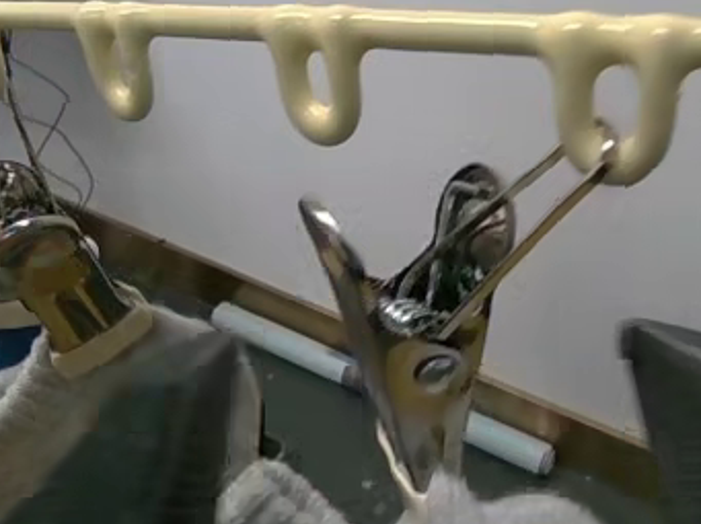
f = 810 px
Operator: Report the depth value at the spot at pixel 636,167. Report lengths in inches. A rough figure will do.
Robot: 4
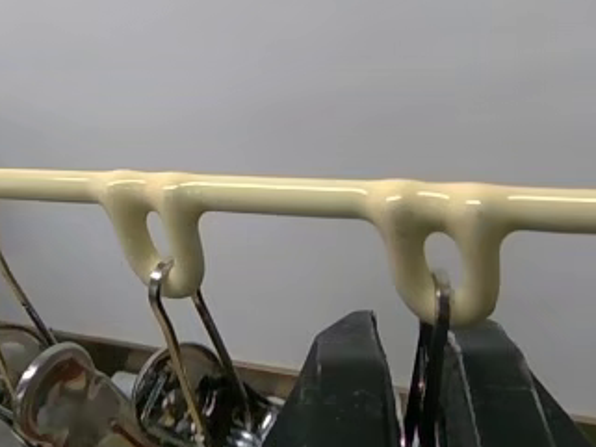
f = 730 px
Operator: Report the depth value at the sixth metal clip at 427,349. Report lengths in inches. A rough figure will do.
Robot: 3
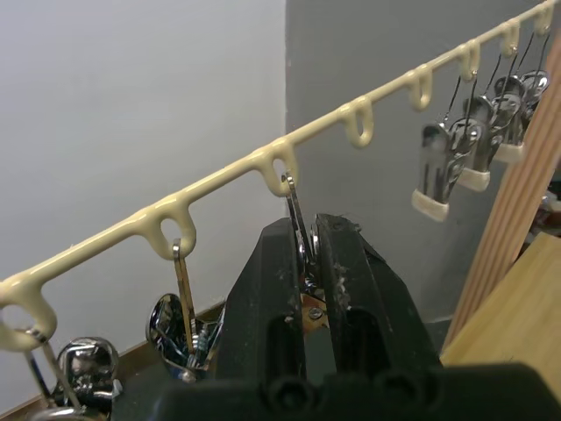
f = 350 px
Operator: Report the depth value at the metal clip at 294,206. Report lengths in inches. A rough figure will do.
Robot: 4
